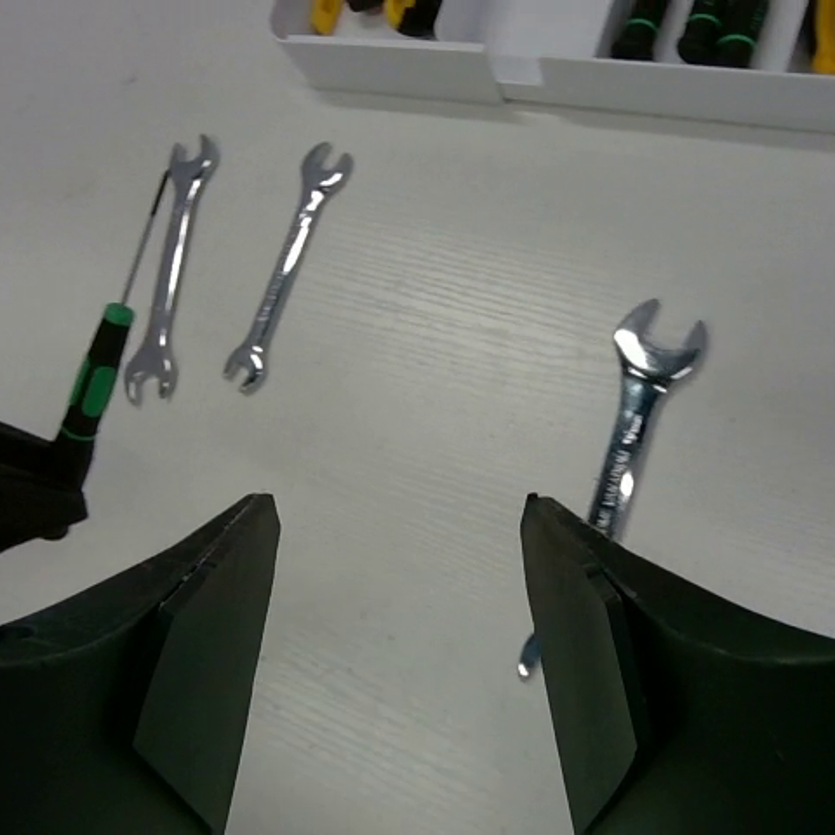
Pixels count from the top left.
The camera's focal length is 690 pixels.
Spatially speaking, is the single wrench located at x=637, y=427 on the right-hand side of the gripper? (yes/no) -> Yes.
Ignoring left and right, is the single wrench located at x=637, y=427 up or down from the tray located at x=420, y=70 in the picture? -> down
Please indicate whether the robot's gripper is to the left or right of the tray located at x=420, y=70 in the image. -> left
